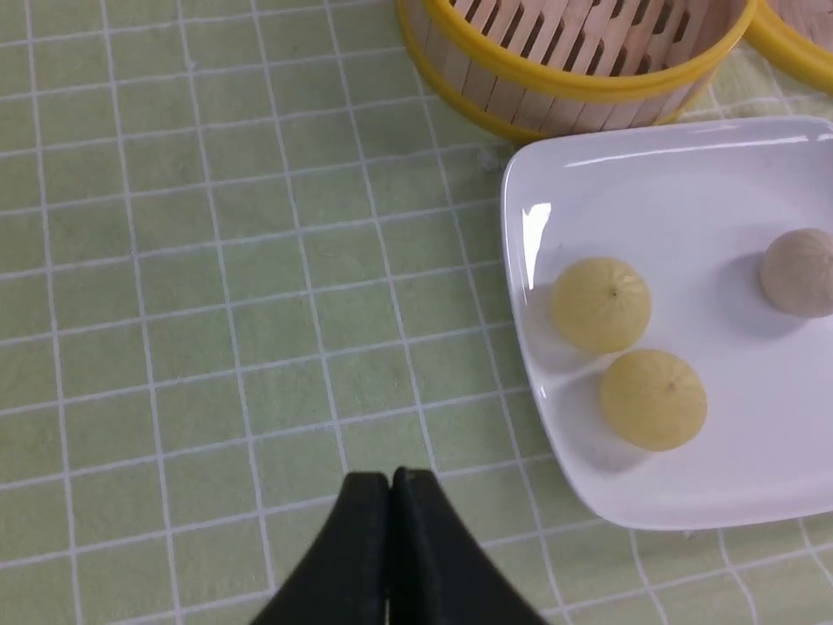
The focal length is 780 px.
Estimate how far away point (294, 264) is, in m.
0.473
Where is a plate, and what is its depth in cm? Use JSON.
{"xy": [665, 174], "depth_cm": 50.1}
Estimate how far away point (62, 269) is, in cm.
46.2
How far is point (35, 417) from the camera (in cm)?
43.1
